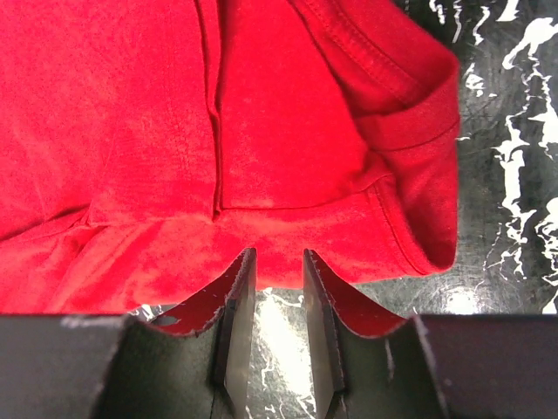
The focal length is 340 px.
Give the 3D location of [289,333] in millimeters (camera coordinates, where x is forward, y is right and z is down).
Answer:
(262, 6, 92)

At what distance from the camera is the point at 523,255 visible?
176mm

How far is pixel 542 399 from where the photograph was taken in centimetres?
2.9

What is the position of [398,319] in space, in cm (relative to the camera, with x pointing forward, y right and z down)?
(7.7, 2.6, 2.4)

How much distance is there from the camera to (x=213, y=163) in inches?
7.83

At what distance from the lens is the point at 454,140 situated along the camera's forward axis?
15.3cm

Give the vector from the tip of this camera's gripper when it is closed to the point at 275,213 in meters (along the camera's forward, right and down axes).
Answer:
(0.051, -0.003, -0.019)

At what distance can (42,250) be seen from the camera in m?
0.278

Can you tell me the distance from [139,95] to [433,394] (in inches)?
8.53

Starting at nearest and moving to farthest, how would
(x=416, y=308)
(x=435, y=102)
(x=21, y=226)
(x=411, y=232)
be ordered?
1. (x=435, y=102)
2. (x=411, y=232)
3. (x=416, y=308)
4. (x=21, y=226)

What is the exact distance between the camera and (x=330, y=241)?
0.192 meters

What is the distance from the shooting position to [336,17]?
150 mm

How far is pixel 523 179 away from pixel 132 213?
22.4 cm

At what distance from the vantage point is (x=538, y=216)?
16.5 centimetres

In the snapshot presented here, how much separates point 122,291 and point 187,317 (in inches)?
8.99

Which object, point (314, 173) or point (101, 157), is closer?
point (314, 173)

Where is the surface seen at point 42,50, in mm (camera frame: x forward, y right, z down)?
(210, -150, -101)

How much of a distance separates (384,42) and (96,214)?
208 millimetres

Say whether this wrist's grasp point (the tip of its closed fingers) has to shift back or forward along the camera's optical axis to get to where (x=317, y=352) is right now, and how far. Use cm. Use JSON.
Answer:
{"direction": "back", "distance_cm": 5.6}

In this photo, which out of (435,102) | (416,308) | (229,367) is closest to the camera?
(229,367)

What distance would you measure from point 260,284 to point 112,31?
0.573 ft

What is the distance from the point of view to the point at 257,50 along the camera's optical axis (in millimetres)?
169

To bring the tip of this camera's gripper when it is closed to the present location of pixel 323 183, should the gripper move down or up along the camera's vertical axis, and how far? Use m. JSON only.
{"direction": "up", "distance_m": 0.035}

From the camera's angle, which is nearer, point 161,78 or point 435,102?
point 435,102

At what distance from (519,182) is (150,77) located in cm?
20.2

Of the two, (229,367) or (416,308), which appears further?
(416,308)

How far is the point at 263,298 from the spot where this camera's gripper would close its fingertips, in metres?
0.114
